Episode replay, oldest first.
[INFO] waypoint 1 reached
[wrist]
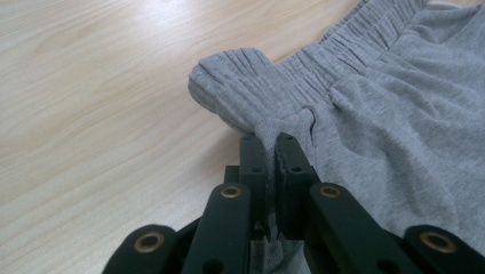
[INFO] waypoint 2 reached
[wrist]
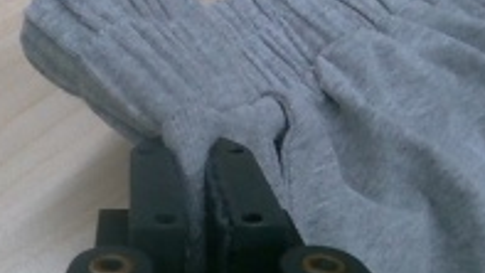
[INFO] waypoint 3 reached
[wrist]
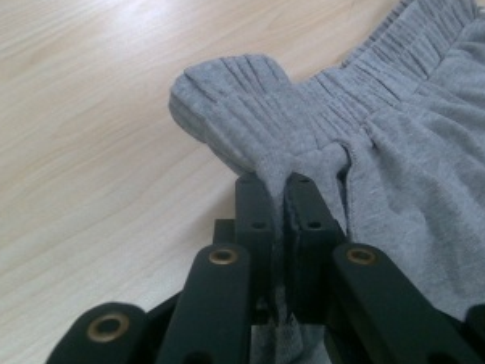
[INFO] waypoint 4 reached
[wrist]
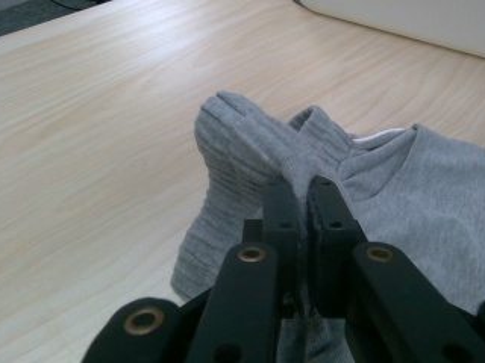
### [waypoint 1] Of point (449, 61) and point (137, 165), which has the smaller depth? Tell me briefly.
Point (137, 165) sits closer.

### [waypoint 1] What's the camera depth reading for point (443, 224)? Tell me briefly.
Its depth is about 13.5 cm.

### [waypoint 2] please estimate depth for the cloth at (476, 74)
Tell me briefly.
It's about 22.3 cm away.

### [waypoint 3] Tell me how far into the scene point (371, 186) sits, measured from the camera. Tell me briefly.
Depth: 18.9 cm.

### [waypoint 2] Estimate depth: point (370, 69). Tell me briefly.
About 20.8 cm from the camera.

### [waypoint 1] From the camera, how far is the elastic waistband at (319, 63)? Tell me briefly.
The camera is 19.9 cm from the elastic waistband at (319, 63).

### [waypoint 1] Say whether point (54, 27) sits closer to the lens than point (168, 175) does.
No.

